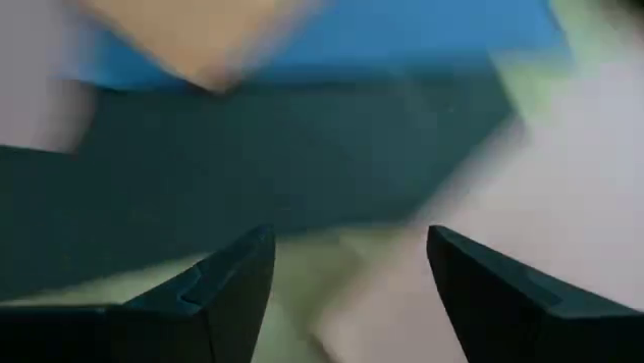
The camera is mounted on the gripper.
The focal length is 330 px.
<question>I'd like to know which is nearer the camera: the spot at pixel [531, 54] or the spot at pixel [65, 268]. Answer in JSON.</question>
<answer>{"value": "spot at pixel [65, 268]"}</answer>
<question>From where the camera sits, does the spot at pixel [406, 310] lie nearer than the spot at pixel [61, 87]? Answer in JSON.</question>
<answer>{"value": true}</answer>
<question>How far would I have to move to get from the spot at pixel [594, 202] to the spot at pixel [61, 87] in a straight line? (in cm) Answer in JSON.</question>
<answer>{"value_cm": 30.0}</answer>
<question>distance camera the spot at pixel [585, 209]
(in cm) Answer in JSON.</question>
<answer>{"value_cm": 17.6}</answer>
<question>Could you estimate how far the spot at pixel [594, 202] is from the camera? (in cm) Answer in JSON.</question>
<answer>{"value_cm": 17.8}</answer>
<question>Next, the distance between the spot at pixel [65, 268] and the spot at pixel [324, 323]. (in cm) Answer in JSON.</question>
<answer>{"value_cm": 11.9}</answer>
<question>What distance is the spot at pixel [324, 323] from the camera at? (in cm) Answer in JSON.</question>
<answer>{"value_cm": 14.6}</answer>
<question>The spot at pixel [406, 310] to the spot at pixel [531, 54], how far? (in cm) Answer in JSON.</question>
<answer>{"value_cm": 18.7}</answer>
